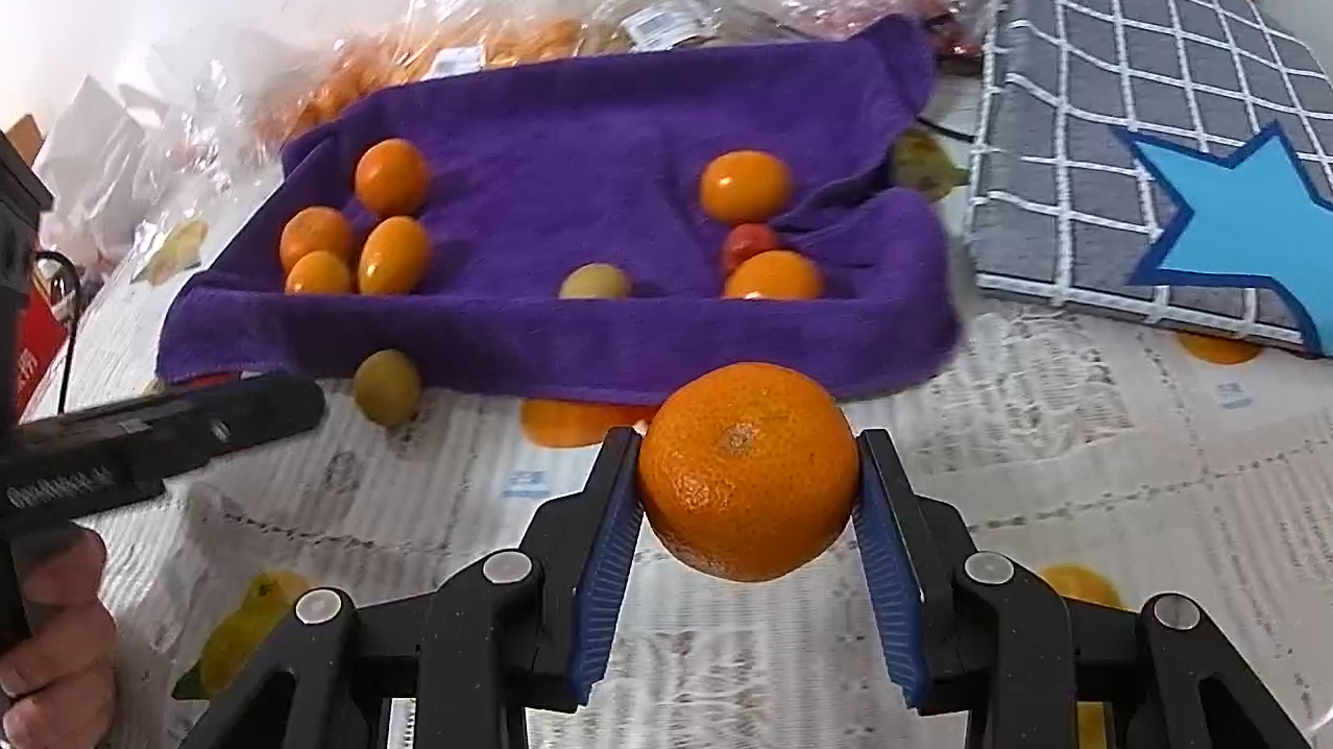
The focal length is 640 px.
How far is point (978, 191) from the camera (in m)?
0.252
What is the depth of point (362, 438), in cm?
20.9
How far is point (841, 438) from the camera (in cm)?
11.0
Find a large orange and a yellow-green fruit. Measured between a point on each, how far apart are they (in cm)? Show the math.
Large orange: at (749, 455), depth ≈ 10.2 cm
Yellow-green fruit: at (384, 384), depth ≈ 20.2 cm
Difference in the image plane ≈ 13.1 cm
Depth difference = 20.2 - 10.2 = 10.0 cm
Straight-line distance = sqrt(difference in the image plane^2 + depth difference^2) = sqrt(13.1^2 + 10.0^2) = 16.5 cm
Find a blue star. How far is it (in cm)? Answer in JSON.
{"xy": [1254, 224], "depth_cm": 21.3}
